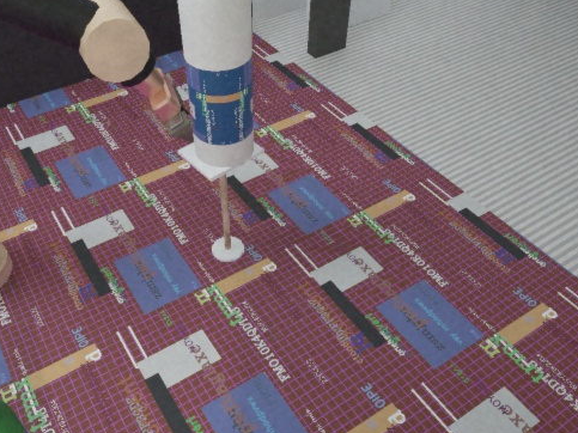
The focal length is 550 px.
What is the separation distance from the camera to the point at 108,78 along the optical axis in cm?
75.7

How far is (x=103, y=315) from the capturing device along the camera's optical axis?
879 mm

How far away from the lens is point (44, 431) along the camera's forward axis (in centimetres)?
74.0

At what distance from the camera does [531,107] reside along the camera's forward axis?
2.573 metres

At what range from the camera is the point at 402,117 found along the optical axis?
2.493 metres

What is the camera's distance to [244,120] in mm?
756

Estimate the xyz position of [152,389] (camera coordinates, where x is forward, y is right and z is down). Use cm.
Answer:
(79.2, -20.0, 25.4)

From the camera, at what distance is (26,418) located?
752 mm

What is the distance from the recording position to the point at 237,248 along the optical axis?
0.980 metres

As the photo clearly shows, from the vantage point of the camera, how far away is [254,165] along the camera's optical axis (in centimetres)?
115.2
